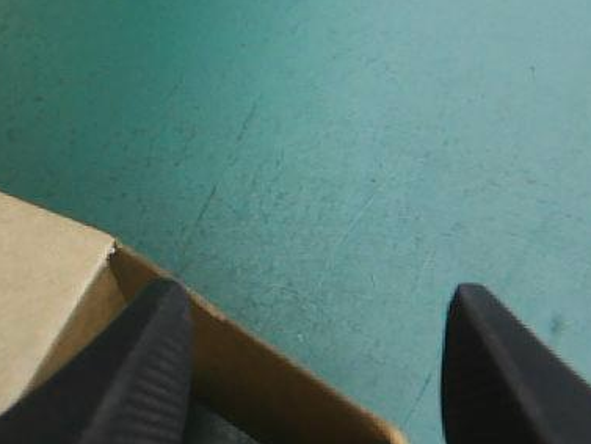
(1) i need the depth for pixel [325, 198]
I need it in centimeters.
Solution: 42.4 centimeters from the camera.
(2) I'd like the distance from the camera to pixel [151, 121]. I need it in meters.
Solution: Close to 0.435 meters.
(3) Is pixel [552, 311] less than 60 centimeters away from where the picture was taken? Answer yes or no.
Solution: yes
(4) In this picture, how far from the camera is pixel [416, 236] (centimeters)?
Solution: Roughly 41.9 centimeters.
